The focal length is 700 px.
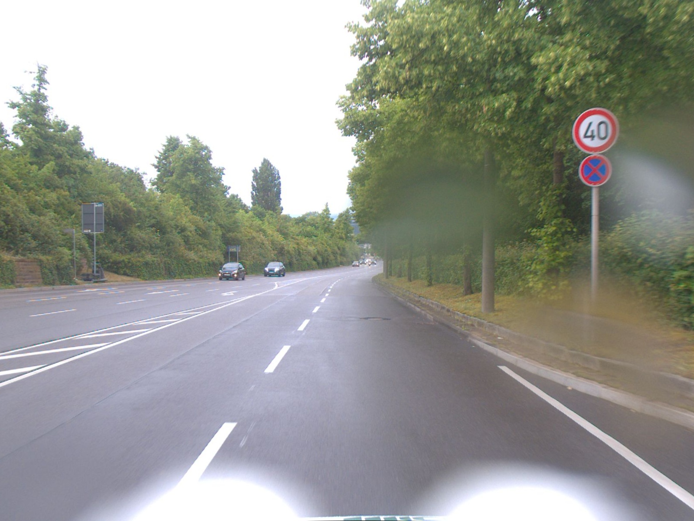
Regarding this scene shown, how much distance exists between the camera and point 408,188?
26.1 m

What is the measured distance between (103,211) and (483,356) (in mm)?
33754

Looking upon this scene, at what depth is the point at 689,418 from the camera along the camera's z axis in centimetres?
635

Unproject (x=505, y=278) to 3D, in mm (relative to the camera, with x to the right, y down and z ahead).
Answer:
(4443, 487, 19472)

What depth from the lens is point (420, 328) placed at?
16214 millimetres

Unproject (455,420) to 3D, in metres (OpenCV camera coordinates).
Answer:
(1.06, 1.47, 6.80)

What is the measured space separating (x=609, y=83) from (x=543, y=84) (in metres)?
1.16

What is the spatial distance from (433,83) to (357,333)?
5379 mm

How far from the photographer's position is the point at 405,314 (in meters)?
20.8

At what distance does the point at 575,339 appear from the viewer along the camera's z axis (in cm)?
1008

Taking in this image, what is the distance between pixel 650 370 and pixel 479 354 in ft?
12.9

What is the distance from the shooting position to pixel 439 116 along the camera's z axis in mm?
14484

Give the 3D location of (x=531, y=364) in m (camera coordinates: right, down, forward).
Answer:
(2.62, 1.41, 9.90)

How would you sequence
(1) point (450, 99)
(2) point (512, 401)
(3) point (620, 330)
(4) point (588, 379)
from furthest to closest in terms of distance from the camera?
(1) point (450, 99) > (3) point (620, 330) > (4) point (588, 379) > (2) point (512, 401)

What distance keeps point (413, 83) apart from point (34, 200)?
98.0ft

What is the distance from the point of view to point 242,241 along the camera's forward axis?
77929 millimetres

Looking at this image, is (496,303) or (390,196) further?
(390,196)

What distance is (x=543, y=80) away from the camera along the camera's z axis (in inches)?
444

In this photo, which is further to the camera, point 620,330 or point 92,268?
point 92,268

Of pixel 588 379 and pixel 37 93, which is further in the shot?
pixel 37 93

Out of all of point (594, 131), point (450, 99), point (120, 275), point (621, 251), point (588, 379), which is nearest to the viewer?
point (588, 379)

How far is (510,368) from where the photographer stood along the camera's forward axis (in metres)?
10.1

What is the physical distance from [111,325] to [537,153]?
10.2m
